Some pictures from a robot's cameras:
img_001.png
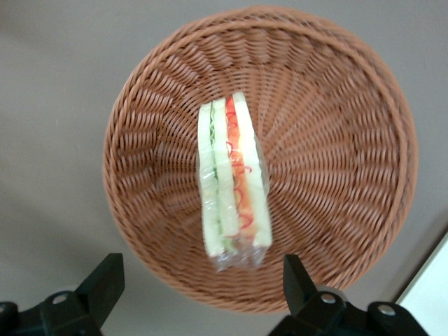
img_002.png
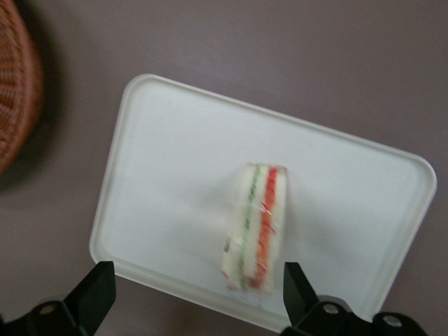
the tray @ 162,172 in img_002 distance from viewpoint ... 36.6 centimeters
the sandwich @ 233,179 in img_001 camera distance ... 20.8 centimeters
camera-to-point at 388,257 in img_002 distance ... 34.3 centimeters
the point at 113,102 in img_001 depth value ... 30.3 centimeters
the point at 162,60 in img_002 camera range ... 34.8 centimeters
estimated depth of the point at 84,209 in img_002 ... 38.7 centimeters
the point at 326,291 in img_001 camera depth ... 10.9 centimeters
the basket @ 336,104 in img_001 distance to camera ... 27.4 centimeters
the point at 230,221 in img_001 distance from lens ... 19.4 centimeters
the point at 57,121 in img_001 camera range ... 31.1 centimeters
